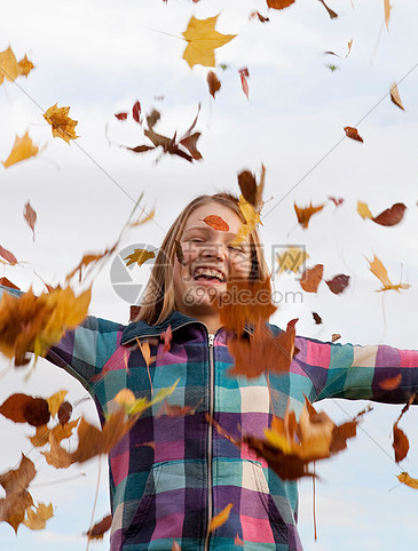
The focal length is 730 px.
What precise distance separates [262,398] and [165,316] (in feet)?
1.41

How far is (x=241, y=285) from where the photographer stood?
220 centimetres

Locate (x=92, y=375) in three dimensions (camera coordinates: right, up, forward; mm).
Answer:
(-363, -311, 2263)

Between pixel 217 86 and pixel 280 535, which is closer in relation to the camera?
pixel 280 535

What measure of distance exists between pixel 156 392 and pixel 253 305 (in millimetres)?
386

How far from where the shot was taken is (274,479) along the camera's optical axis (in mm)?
2081

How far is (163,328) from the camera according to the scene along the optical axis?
2307mm

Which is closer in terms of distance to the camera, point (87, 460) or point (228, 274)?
point (87, 460)

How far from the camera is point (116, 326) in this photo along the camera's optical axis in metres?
2.39

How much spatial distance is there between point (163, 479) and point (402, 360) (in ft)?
2.91

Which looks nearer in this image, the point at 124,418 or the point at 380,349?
the point at 124,418

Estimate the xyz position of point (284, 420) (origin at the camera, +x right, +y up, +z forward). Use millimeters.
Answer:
(224, -429, 2161)

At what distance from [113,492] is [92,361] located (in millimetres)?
397

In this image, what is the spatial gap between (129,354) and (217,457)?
1.42 ft

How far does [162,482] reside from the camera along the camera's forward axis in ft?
6.58

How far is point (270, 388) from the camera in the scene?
87.1 inches

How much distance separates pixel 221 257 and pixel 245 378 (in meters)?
0.45

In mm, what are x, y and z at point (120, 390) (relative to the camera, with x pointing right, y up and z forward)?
(-266, -348, 2203)

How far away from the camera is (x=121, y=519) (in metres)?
2.02

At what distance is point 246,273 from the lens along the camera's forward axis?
2463mm

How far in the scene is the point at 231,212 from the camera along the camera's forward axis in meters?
2.55
